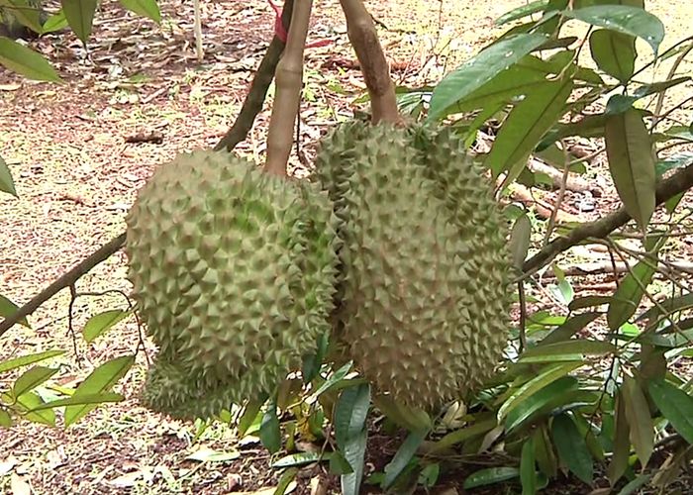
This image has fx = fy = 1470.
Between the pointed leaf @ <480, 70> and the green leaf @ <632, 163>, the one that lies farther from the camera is the green leaf.
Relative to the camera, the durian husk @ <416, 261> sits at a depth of 4.7 ft.
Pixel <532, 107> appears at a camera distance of 4.8 ft.
